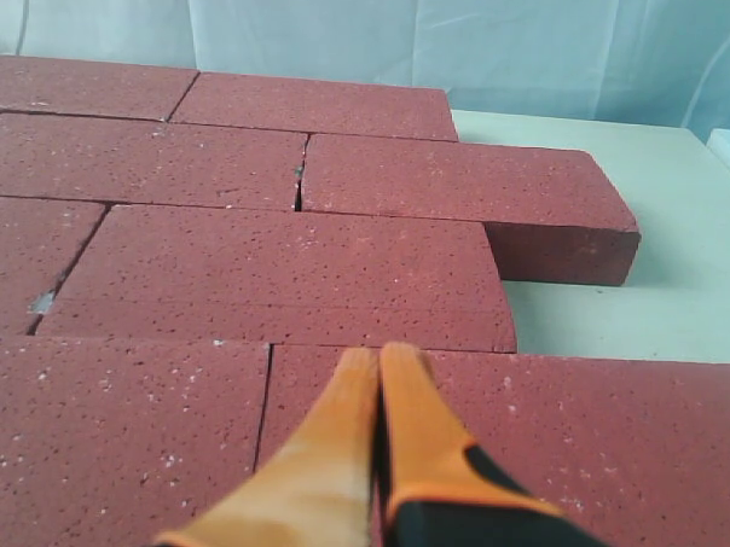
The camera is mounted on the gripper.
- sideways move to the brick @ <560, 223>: Right: 4.8 in.
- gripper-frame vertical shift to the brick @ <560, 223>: Down: 2.5 in.
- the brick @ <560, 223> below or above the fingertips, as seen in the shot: Above.
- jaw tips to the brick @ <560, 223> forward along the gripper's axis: 11.0 in.
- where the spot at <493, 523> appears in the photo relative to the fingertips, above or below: Below.
